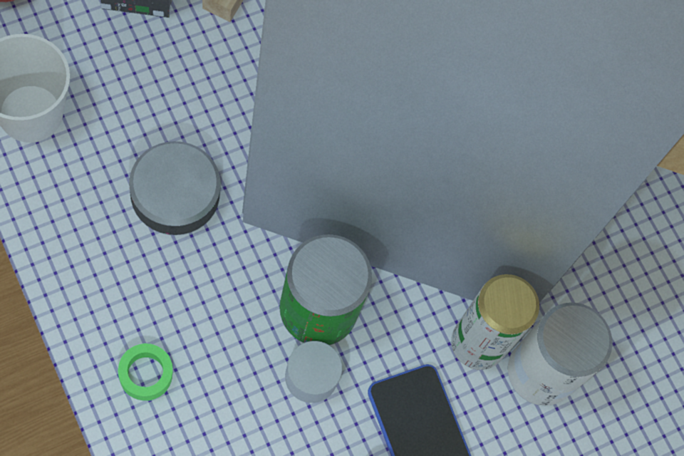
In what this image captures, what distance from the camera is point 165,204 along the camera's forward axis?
1.244 meters

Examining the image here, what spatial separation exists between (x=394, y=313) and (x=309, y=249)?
0.472ft

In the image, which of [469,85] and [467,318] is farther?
[467,318]

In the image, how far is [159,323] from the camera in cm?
124.1

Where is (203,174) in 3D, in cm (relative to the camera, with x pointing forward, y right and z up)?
(125.8, -13.0, 5.0)

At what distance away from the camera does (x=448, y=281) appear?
4.120ft

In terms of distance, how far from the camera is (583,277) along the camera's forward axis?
1.302m

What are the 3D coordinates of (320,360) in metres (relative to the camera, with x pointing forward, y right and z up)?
(1.208, -0.019, -0.119)

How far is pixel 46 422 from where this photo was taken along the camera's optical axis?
1.975m

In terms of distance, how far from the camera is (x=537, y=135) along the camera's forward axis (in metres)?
0.940

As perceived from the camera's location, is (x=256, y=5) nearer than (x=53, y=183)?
No

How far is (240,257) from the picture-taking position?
127.1 centimetres

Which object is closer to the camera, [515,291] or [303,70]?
[303,70]

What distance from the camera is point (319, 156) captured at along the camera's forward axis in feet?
3.570

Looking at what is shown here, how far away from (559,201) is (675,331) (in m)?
0.333

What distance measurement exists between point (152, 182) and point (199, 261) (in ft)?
0.282

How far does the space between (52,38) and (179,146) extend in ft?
0.603

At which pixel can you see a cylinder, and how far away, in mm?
[313,372], 1204 mm
